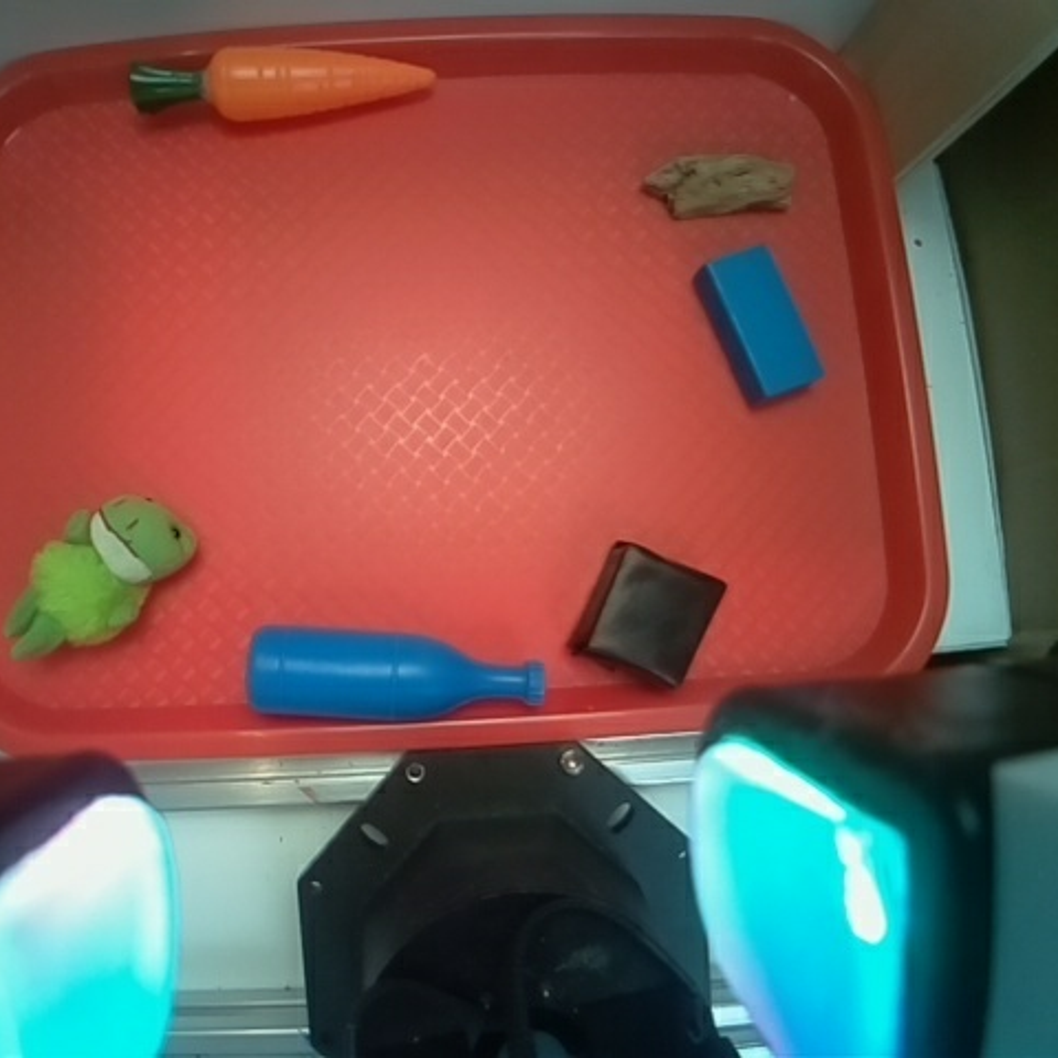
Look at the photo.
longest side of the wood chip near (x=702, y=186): 7.0 cm
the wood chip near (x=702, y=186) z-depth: 33.2 cm
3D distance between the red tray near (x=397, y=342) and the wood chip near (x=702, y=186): 16.1 cm
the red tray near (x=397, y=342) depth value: 32.9 cm
